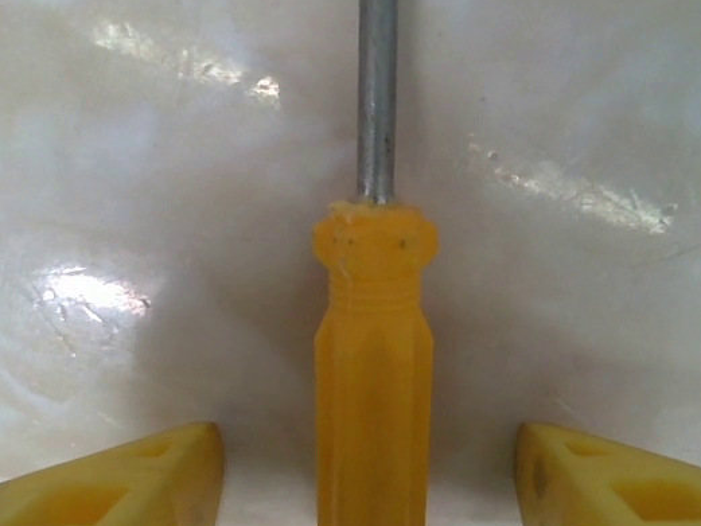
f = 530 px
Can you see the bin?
no

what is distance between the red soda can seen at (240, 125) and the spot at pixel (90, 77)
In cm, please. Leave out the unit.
red soda can not found

